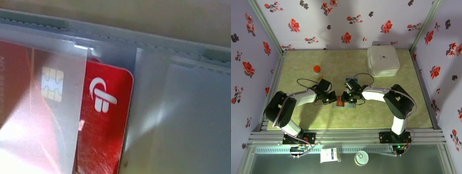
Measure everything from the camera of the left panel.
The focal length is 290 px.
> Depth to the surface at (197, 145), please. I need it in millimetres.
Around 84 millimetres.
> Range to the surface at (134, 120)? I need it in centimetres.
Depth: 9 centimetres.
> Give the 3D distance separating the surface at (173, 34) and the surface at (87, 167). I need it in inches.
Roughly 2 inches.
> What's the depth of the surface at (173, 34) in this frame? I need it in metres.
0.08 metres.
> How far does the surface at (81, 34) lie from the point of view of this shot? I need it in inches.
Maybe 3 inches.
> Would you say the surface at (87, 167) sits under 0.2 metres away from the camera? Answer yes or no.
Yes.
